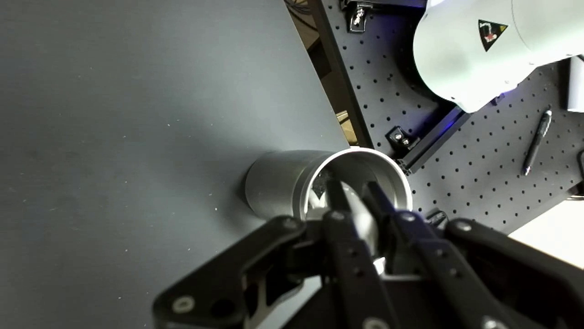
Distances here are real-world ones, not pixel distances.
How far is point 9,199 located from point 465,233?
450 millimetres

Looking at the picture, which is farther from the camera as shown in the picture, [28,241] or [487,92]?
[487,92]

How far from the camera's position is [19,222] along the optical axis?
0.37 metres

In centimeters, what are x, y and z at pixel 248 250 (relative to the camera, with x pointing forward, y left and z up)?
(10.4, 1.4, -2.6)

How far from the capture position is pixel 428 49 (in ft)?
1.52

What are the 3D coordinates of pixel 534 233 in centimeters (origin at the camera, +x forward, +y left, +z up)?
(62.8, -45.2, -12.6)

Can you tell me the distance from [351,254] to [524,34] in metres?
0.38

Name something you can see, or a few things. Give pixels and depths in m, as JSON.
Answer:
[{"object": "white handle", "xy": [362, 219], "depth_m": 0.142}]

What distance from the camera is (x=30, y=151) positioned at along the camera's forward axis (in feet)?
1.23

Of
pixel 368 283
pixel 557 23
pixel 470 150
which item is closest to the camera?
pixel 368 283

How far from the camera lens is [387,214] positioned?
0.13 meters

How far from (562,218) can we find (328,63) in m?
0.55

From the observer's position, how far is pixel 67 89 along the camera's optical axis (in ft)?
1.26

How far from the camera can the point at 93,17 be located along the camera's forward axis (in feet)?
1.29

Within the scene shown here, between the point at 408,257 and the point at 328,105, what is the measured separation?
0.39 metres

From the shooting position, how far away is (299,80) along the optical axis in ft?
1.53

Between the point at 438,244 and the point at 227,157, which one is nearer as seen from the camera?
the point at 438,244

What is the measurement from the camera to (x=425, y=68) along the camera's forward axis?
47.6 centimetres
